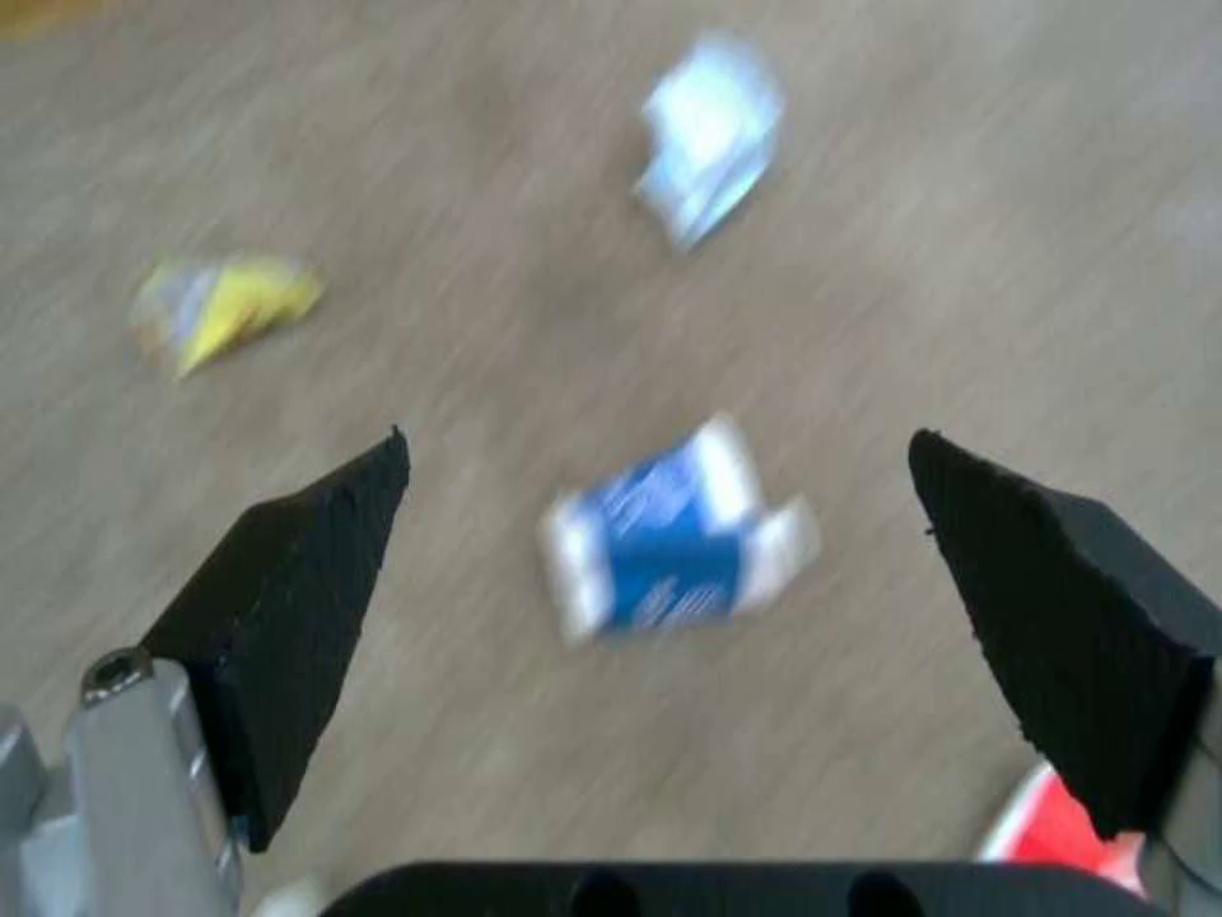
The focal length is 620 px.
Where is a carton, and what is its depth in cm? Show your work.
Pixel: (675, 541)
Opposite edges: (555, 606), (762, 498)
Span in pixels = √((762 - 555)² + (606 - 498)²) = 233 px
Real span ≈ 12.9 cm
Depth = focal length × real span / span in pixels = 620 × 12.9 / 233 = 34.3 cm
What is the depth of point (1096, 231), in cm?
42.8
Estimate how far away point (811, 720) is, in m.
0.323
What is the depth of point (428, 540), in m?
0.358
